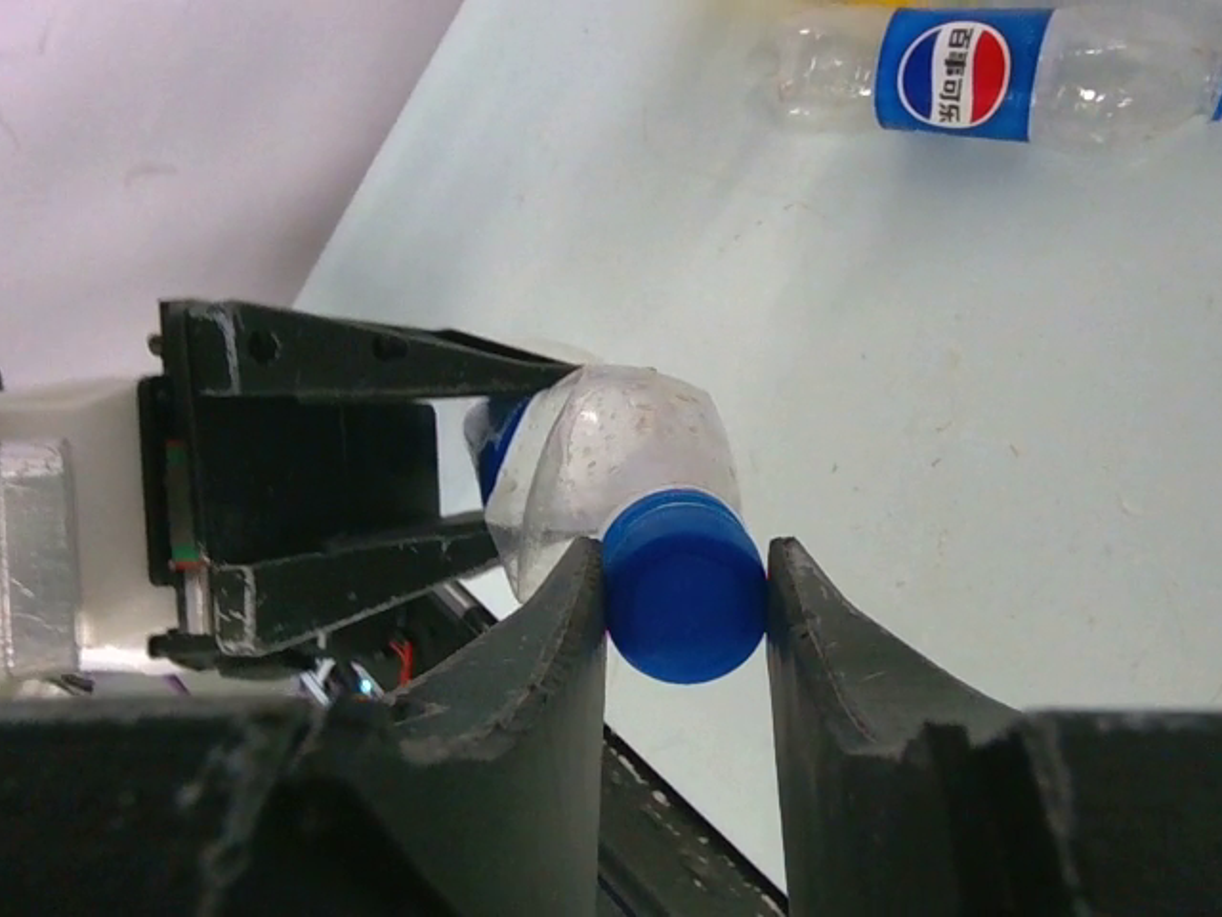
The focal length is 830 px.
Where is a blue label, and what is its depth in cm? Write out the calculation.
Position in the image: (953, 81)
Opposite edges: (879, 60), (1033, 75)
Apparent span = sqrt((1033 - 879)^2 + (75 - 60)^2) = 155 px
Actual span ≈ 7.3 cm
Distance from the camera = focal length * actual span / apparent span = 830 * 7.3 / 155 = 39.1 cm
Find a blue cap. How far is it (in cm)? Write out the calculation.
Position in the image: (684, 574)
Opposite edges: (679, 489), (691, 682)
Apparent span = sqrt((691 - 679)^2 + (682 - 489)^2) = 193 px
Actual span ≈ 3.2 cm
Distance from the camera = focal length * actual span / apparent span = 830 * 3.2 / 193 = 13.8 cm
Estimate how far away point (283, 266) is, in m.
0.702
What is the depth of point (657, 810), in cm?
43.7
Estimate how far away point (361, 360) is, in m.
0.207
